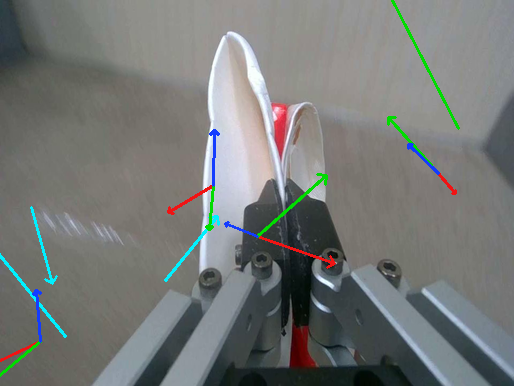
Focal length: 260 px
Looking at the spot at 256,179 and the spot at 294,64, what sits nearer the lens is the spot at 256,179.
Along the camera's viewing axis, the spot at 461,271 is 325 mm out.
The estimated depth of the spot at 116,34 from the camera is 639 mm.
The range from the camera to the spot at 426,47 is 536 mm.
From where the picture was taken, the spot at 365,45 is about 557 mm away.
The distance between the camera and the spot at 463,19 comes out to 497 mm.
